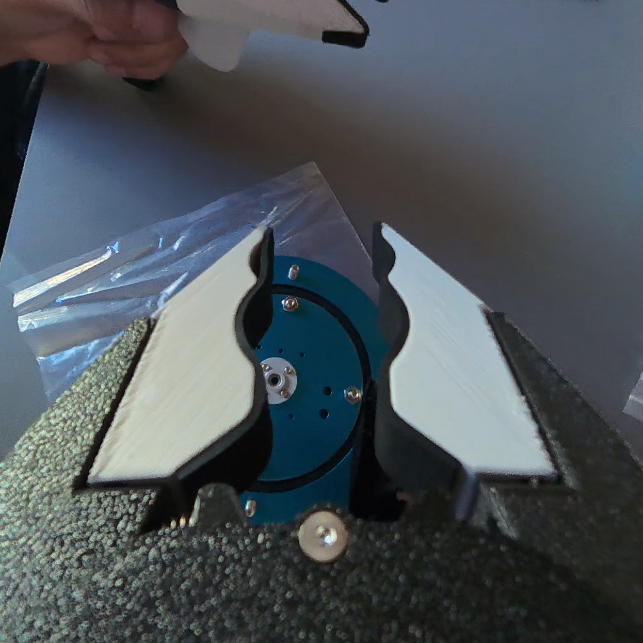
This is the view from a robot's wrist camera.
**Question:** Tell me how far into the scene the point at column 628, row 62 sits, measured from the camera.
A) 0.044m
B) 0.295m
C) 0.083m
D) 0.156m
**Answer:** B

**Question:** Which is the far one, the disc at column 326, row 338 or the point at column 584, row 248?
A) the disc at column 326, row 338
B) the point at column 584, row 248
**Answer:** B

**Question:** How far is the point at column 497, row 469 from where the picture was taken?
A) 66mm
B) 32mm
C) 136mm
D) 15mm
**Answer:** A

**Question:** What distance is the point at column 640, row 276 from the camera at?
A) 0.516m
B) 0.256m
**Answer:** B

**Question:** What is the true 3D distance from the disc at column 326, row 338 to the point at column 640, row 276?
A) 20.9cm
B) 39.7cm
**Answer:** A

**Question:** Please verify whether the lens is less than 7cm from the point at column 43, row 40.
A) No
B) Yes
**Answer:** A

